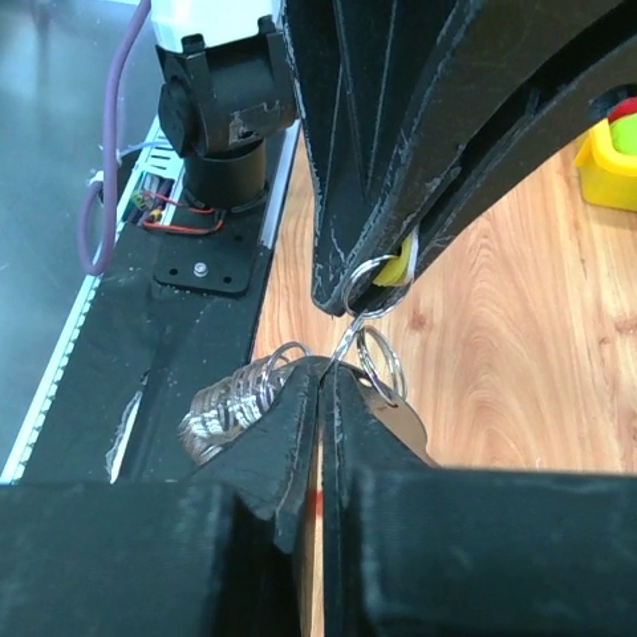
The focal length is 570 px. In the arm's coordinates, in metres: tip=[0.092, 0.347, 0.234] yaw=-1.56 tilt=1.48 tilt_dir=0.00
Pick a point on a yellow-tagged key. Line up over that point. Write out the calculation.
Yellow-tagged key: at (400, 263)
Going straight down, the gripper lands at: (272, 558)
Error right in the picture ~ 0.019 m
Error up in the picture ~ 0.012 m
Picture right, in the arm's axes = (cos(yaw), sin(yaw)) = (cos(-1.56), sin(-1.56)) = (0.011, -1.000)
Picture up, in the arm's axes = (-sin(yaw), cos(yaw)) = (1.000, 0.011)
Move = error right * picture right + error up * picture up = 0.019 * (0.011, -1.000) + 0.012 * (1.000, 0.011) = (0.012, -0.019) m
Goal = tip + move = (0.092, 0.347) + (0.012, -0.019) = (0.104, 0.328) m
Length of the move = sqrt(0.012**2 + (-0.019)**2) = 0.022 m
Lined up before the move (within 0.02 m)? 0.022 >= 0.02, so no
